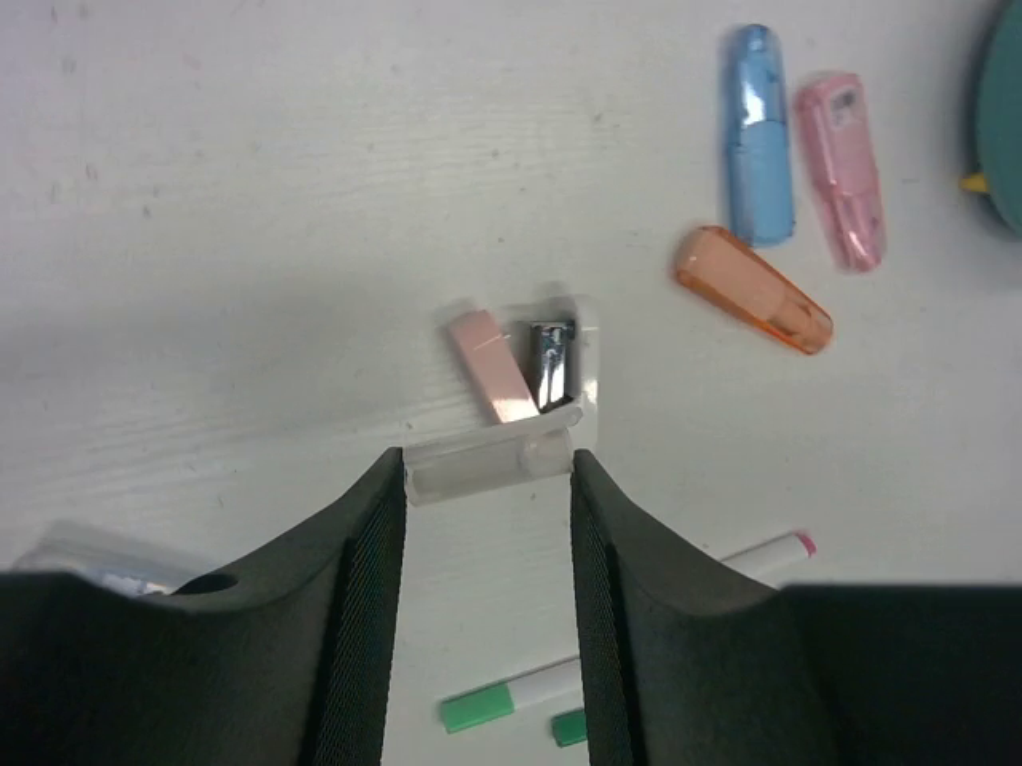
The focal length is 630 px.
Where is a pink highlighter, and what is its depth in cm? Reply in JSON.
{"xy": [832, 104], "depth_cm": 25.2}
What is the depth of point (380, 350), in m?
0.231
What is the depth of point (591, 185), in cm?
24.1
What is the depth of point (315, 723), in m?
0.079
